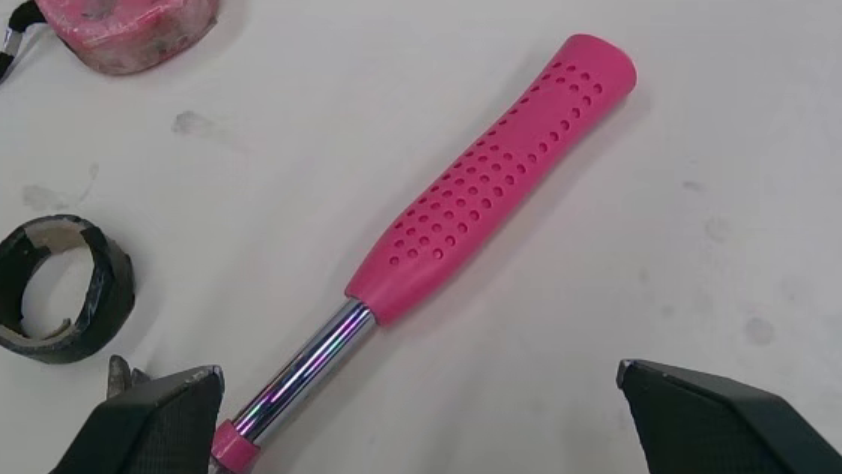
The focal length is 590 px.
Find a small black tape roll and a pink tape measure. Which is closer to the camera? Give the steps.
Small black tape roll: at (0, 282), depth ≈ 17.0 cm
Pink tape measure: at (125, 17), depth ≈ 19.5 cm
Compare the depths: 17.0 < 19.5
Closer: small black tape roll
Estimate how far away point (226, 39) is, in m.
0.209
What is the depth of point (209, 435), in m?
0.097
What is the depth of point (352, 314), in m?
0.149
